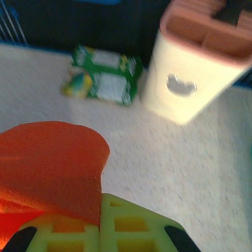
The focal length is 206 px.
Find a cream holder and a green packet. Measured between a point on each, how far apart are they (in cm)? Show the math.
Cream holder: at (196, 63), depth ≈ 27.9 cm
Green packet: at (104, 78), depth ≈ 45.8 cm
Offset in the image plane ≈ 12.1 cm
Depth offset = 45.8 - 27.9 = 17.9 cm
Total distance = √(offset in the image plane² + depth offset²) = √(12.1² + 17.9²) = 21.6 cm
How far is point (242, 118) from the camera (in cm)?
44.2
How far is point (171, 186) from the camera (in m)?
0.392
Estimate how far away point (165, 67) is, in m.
0.316
